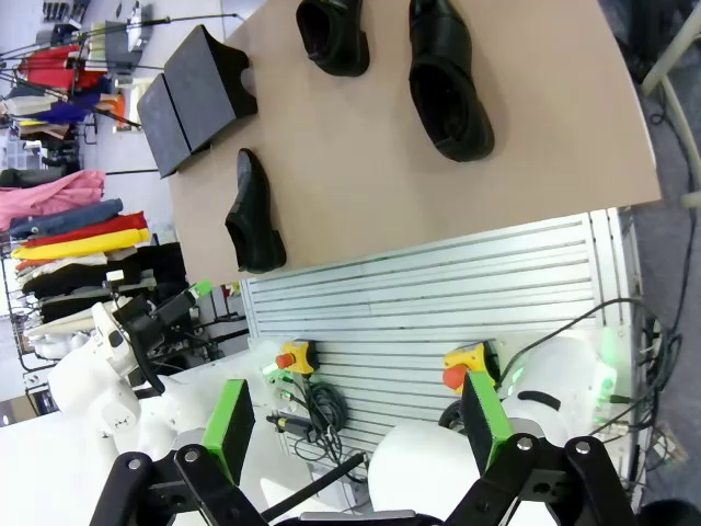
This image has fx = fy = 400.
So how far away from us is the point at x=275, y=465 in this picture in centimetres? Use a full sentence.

The camera sees the point at x=275, y=465 at a depth of 120.6 cm.

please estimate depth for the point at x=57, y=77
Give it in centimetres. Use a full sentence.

The camera sees the point at x=57, y=77 at a depth of 277.2 cm.

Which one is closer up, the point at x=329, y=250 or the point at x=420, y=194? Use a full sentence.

Measured from the camera, the closer of the point at x=329, y=250 and the point at x=420, y=194 is the point at x=420, y=194.

